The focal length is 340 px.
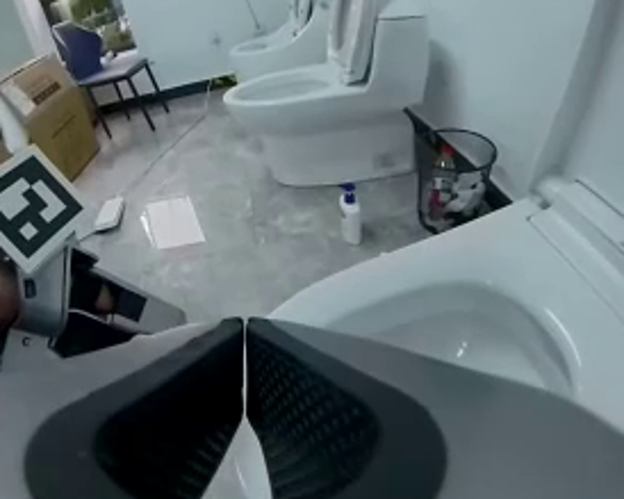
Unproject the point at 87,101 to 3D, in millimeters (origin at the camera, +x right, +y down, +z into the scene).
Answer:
(-1537, -963, 1907)

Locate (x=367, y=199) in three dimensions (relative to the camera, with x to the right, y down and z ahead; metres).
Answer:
(0.209, -0.180, 1.290)

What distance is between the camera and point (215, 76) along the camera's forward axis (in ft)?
7.881

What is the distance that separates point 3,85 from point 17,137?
26.8cm

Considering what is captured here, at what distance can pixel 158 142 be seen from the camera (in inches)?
74.15

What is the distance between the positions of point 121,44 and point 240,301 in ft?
8.762

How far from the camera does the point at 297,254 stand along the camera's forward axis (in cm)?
113.3

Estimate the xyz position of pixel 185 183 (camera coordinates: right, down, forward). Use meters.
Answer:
(-0.582, -0.292, 1.512)

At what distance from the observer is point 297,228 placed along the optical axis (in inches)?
47.89

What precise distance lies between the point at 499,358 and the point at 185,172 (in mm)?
1493

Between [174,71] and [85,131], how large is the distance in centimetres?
95.9

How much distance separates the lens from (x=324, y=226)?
121.6 centimetres

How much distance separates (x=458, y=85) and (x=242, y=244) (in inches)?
37.59

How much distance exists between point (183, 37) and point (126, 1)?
53.6cm

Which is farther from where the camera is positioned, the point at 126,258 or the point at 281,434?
the point at 126,258

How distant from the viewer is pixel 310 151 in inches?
50.51

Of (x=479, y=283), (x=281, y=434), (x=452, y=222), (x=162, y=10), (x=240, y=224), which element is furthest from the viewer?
(x=162, y=10)

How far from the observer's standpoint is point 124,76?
5.750 feet

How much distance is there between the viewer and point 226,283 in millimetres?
1073

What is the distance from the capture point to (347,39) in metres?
1.065

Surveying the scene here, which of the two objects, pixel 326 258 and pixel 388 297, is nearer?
pixel 388 297

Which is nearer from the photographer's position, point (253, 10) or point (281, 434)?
point (281, 434)

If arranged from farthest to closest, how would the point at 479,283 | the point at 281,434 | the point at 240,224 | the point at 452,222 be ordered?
the point at 240,224
the point at 452,222
the point at 479,283
the point at 281,434
